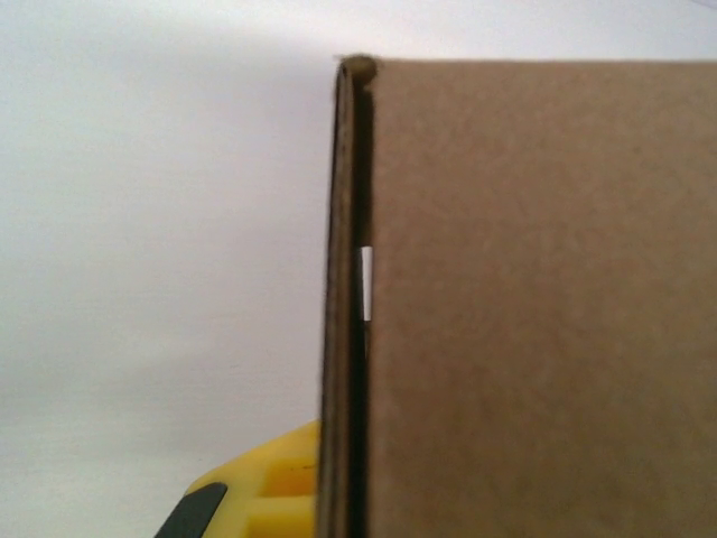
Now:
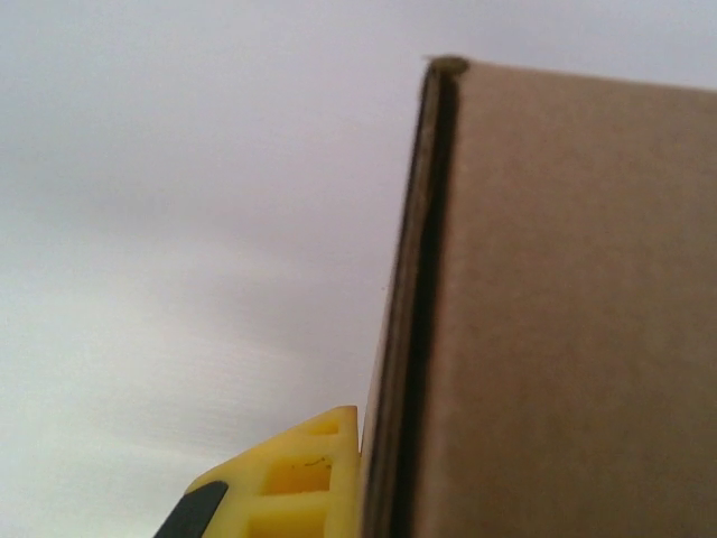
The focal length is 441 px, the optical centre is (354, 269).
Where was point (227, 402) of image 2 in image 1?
[128, 474]
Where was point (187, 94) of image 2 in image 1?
[22, 140]
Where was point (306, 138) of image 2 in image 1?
[171, 170]
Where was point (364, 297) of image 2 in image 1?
[266, 320]
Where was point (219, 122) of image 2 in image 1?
[67, 165]
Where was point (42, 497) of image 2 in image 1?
out of view
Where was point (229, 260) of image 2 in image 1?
[103, 309]
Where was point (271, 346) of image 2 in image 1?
[171, 395]
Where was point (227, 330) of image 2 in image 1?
[114, 388]
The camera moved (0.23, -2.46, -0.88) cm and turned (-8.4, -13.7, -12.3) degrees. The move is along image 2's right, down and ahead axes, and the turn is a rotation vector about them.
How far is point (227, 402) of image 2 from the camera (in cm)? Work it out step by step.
Same point in image 1: (128, 474)
Lens distortion: small
Corrected for the turn = (128, 474) rotated by (8.4, 13.7, 12.3) degrees = (229, 351)
Disparity in y = 351 - 402 = -51 px
Pixels from centre = 351 - 269 = 82 px
Depth = (focal length * move down - pixels from centre * move ahead) / disparity = (441 * (-2.46) - 82 * (-0.88)) / (-51) = (-1084.86 - (-72.16)) / (-51) = -1012.7 / (-51) = 19.9 cm
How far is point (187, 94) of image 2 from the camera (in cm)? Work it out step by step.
Same point in image 1: (22, 140)
Lens distortion: small
Corrected for the turn = (22, 140) rotated by (8.4, 13.7, 12.3) degrees = (187, 35)
Disparity in y = 35 - 94 = -59 px
Pixels from centre = 35 - 269 = -234 px
Depth = (focal length * move down - pixels from centre * move ahead) / disparity = (441 * (-2.46) - (-234) * (-0.88)) / (-59) = (-1084.86 - 205.92) / (-59) = -1290.78 / (-59) = 21.9 cm
